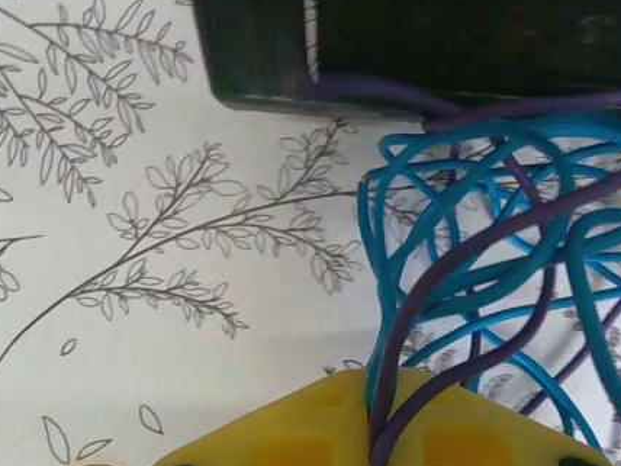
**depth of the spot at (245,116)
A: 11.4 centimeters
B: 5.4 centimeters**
A

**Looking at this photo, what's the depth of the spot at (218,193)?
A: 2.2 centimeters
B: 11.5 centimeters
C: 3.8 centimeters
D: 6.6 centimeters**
B

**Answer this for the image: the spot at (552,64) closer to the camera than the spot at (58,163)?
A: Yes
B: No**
A

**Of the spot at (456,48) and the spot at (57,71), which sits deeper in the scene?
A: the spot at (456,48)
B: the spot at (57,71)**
B

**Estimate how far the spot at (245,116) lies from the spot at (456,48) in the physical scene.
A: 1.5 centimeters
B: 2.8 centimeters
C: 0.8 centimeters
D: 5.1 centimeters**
D

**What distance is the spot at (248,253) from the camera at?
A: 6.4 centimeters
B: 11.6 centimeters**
B

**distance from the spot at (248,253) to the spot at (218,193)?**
1.3 centimeters

